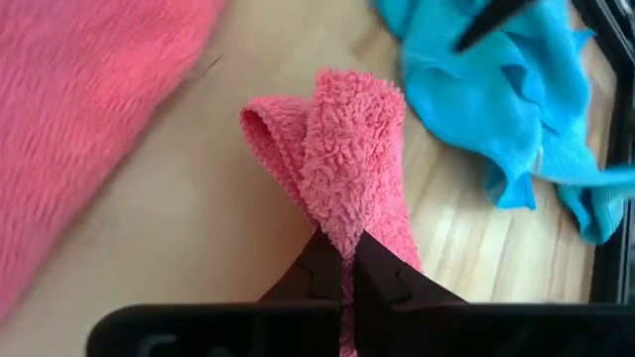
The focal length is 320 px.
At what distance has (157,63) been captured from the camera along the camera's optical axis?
0.115 m

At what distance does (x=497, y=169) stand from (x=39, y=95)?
0.237m

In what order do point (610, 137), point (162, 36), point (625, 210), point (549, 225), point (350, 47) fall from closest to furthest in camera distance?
1. point (162, 36)
2. point (350, 47)
3. point (549, 225)
4. point (625, 210)
5. point (610, 137)

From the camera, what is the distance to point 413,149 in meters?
0.209

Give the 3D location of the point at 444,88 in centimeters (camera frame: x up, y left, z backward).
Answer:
(6.1, -8.5, -21.3)

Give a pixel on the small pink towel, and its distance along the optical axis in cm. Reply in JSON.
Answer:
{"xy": [346, 214], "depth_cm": 8.9}

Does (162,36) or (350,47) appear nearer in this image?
(162,36)

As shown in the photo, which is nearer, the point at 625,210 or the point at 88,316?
the point at 88,316

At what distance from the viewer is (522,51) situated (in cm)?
22.3

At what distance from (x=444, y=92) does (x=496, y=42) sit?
4.7cm

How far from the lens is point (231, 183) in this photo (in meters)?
0.145

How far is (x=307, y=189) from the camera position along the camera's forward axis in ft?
0.301

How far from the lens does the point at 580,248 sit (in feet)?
0.988

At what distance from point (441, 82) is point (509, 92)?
52 mm

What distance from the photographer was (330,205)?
0.090 m

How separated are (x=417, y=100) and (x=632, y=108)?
0.354 metres

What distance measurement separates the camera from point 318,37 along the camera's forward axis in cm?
18.5

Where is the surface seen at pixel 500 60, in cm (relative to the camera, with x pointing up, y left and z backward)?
(7.7, -12.0, -20.7)
